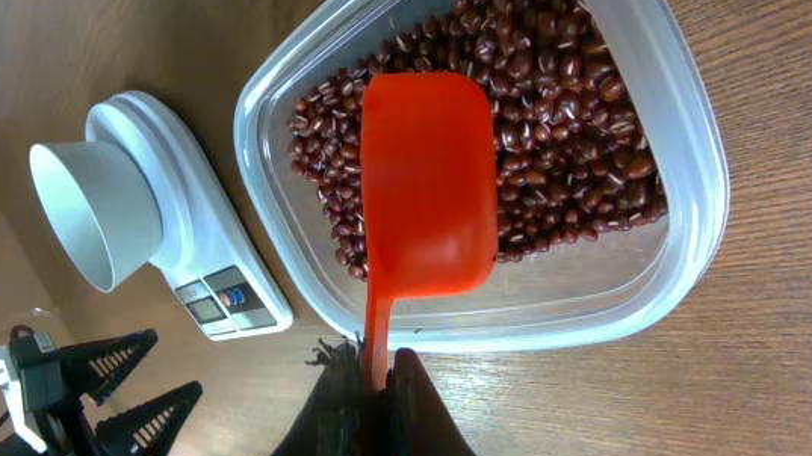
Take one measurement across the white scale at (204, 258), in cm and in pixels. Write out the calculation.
Actual size ~ 21.6 cm
Opposite edges: (115, 97), (248, 336)
Size in the image = sqrt((248 - 115)**2 + (336 - 97)**2) = 274 px
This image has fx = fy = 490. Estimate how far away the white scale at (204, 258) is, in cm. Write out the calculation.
Depth = focal length * actual size / size in the image = 490 * 21.6 / 274 = 38.6 cm
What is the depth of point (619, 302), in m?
0.123
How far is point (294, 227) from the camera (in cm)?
21.2
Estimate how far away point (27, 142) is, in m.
0.680
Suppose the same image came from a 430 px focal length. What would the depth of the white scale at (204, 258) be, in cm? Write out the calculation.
Depth = focal length * actual size / size in the image = 430 * 21.6 / 274 = 33.9 cm
